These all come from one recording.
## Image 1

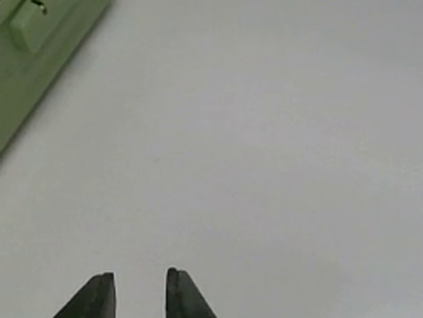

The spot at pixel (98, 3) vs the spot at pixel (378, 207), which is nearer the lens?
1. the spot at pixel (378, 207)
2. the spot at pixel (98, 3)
1.
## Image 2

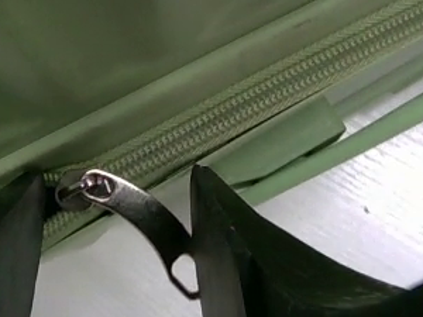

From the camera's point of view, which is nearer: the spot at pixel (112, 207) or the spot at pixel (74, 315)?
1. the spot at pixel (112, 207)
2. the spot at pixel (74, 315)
1.
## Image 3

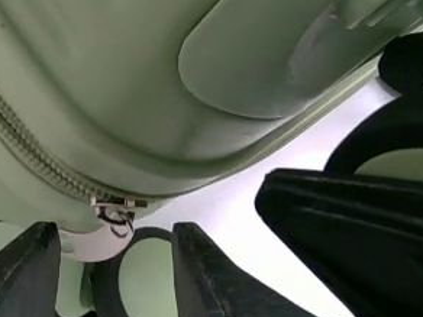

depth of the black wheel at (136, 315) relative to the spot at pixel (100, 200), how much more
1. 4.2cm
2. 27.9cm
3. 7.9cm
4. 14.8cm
3.
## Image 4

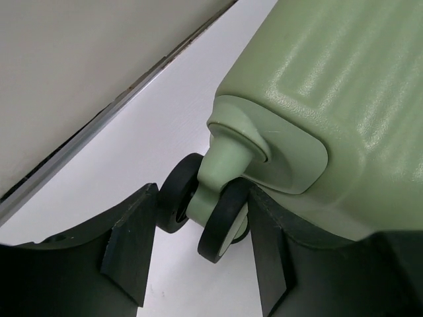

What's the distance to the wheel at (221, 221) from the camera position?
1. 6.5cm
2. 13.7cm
2.
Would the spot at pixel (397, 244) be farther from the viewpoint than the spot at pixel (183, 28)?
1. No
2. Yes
1.
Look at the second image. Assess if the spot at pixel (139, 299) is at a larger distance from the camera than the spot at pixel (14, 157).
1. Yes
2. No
1.
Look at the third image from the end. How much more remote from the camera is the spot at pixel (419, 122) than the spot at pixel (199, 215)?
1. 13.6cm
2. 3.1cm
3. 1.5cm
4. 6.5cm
1.
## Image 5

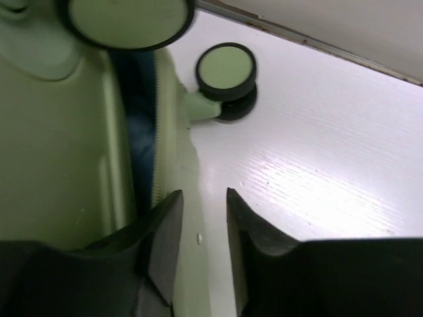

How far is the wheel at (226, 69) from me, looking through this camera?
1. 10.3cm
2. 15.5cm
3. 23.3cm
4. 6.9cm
3.
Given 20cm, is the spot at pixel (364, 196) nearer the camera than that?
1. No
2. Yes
1.
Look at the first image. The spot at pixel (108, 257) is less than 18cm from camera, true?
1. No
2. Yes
1.
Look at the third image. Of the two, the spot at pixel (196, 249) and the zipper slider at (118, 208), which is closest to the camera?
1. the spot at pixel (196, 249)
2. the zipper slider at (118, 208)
1.
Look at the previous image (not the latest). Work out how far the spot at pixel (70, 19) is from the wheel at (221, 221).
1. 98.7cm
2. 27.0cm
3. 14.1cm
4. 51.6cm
2.
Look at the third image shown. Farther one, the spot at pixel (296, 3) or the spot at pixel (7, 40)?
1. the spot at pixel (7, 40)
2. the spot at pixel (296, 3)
1.
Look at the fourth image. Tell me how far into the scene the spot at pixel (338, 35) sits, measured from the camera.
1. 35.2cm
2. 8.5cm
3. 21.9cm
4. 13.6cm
4.
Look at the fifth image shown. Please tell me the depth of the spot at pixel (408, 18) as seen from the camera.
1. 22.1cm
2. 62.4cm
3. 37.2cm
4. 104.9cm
1.
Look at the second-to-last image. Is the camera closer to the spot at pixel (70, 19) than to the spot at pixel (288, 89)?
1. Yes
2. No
2.
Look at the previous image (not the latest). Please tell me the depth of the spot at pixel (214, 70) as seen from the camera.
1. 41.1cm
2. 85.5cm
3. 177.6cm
1.
